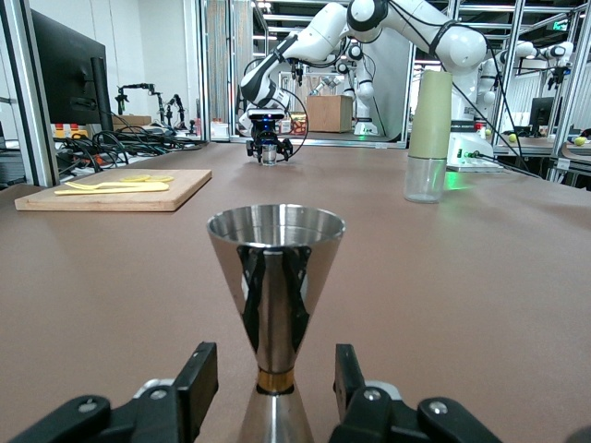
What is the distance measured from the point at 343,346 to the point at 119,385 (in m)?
0.138

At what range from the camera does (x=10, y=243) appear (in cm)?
41.3

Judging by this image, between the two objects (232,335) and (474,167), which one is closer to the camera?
(232,335)

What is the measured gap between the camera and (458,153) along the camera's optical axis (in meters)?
1.091

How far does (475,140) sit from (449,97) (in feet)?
1.821

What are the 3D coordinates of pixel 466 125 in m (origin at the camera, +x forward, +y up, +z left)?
(1.091, 0.308, -0.515)

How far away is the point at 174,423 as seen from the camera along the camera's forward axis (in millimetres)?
93

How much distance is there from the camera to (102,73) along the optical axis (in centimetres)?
129.6

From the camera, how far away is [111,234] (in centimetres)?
44.8

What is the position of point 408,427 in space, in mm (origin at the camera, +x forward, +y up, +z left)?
(105, -60, -32)

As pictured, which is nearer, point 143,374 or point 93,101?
point 143,374

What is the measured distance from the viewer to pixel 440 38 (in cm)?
102.7

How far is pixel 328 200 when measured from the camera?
666 millimetres

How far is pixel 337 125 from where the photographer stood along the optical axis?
3284 millimetres

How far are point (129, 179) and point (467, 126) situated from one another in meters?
0.961

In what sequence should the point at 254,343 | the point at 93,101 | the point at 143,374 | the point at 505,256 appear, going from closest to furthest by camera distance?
1. the point at 254,343
2. the point at 143,374
3. the point at 505,256
4. the point at 93,101

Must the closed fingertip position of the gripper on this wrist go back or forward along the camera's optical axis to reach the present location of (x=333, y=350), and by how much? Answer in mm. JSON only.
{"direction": "forward", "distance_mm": 77}

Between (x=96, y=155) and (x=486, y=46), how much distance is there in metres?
1.168

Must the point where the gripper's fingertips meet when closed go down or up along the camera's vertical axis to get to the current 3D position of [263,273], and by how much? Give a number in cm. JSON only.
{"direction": "up", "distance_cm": 4.7}

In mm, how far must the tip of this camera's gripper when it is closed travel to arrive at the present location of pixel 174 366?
91

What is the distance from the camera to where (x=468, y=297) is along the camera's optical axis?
319 mm

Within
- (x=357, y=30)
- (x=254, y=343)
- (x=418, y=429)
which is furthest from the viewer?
(x=357, y=30)

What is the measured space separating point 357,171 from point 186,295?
0.822 meters

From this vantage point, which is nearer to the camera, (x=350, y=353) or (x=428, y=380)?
(x=350, y=353)

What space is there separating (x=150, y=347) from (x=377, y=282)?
20.5 centimetres

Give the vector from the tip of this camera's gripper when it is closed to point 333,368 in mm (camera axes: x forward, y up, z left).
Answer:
(58, -27, -32)

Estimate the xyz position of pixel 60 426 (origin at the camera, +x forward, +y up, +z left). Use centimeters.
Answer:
(9.7, -5.5, 6.5)
